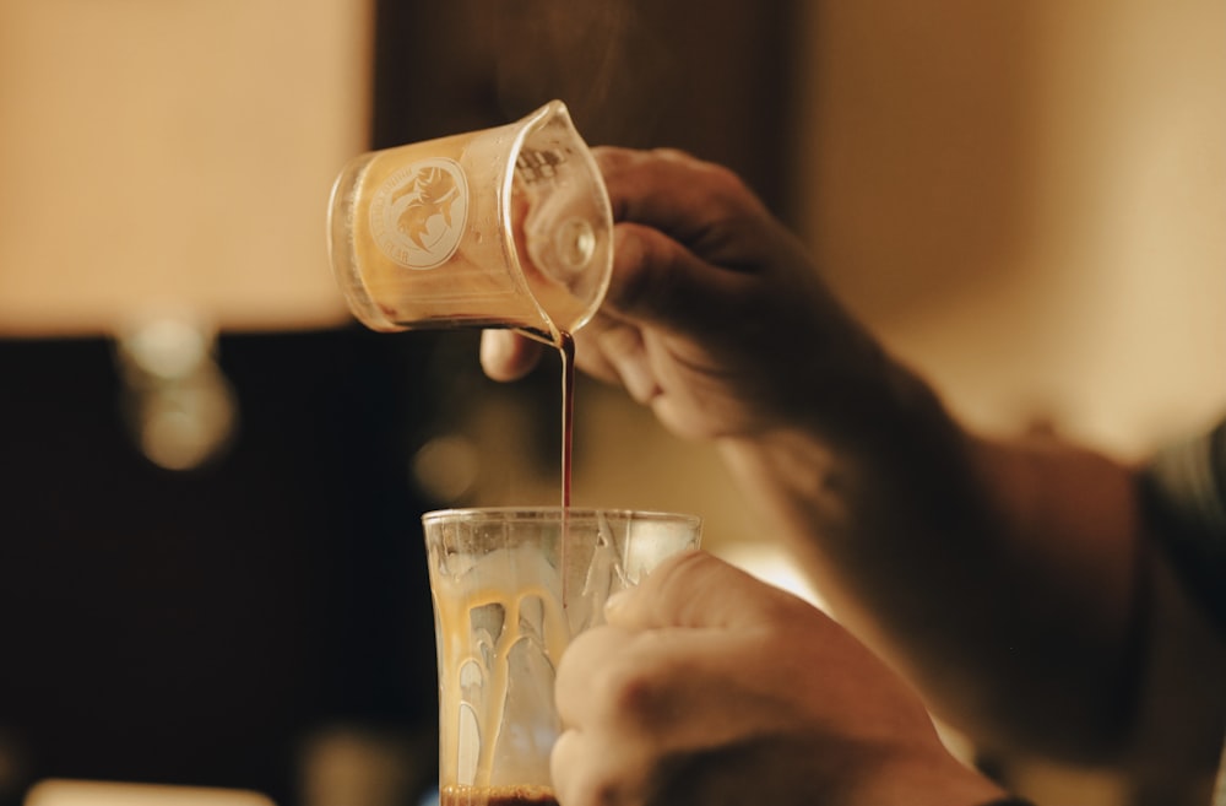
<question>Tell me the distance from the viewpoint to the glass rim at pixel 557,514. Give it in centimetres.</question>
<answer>55.7 cm</answer>
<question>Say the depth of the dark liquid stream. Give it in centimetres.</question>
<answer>62.8 cm</answer>
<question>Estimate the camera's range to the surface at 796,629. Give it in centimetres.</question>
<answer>51.0 cm</answer>
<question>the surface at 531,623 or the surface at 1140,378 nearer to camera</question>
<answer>The surface at 531,623</answer>
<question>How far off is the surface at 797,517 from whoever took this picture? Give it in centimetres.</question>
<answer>80.3 cm</answer>
